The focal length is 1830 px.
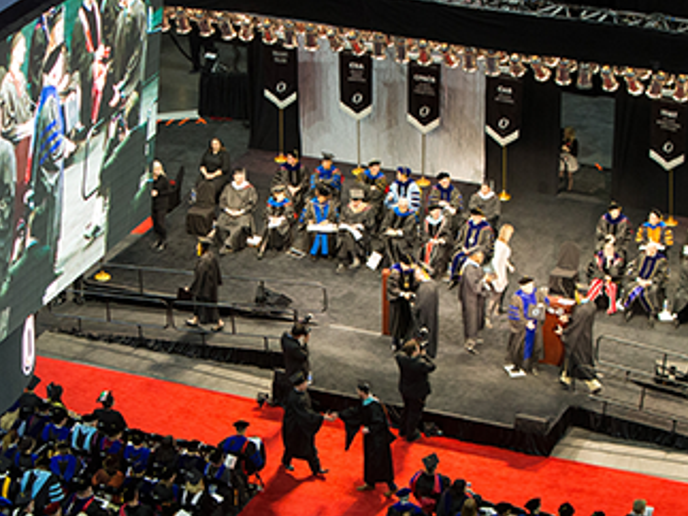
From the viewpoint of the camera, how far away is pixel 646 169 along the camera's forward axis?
32317mm

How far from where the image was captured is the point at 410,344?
25.3 meters

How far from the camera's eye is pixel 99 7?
20.9 meters

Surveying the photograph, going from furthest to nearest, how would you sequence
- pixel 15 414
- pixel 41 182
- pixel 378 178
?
pixel 378 178 > pixel 15 414 > pixel 41 182

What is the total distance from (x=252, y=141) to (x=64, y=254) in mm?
14510

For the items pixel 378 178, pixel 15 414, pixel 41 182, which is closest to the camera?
pixel 41 182

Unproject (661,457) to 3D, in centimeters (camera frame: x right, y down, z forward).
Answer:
(443, 278, 2578)

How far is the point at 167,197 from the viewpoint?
3202cm

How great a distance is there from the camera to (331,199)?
102ft

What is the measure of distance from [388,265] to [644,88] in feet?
16.7

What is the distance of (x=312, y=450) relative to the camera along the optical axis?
25.0 metres

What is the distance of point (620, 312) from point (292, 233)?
5.98 m

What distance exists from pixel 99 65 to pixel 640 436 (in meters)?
9.84

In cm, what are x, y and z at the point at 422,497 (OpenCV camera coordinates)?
(100, 304, 2328)

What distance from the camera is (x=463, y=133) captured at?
34022mm

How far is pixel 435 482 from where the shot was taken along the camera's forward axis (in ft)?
76.5

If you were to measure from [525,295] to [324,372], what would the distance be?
3217 millimetres

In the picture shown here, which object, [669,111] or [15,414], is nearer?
[15,414]

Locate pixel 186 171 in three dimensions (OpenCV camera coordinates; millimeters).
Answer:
(-3011, -1649, 34967)

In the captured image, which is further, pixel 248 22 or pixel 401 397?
pixel 248 22

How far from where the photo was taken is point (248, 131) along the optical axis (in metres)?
36.6

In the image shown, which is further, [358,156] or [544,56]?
[358,156]

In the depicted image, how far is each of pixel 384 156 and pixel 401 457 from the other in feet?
33.6
